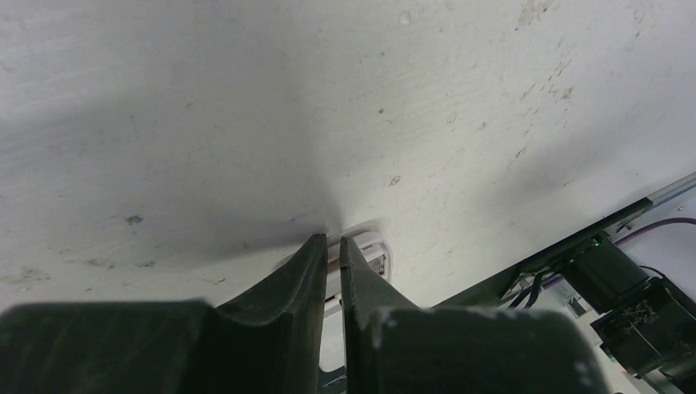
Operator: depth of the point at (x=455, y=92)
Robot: Around 12 cm.
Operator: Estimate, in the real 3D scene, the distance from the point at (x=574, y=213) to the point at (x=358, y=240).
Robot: Around 24 cm.
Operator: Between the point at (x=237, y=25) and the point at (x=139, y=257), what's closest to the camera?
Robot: The point at (x=237, y=25).
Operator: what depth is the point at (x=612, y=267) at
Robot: Around 35 cm.
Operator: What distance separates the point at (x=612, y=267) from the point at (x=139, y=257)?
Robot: Around 41 cm.
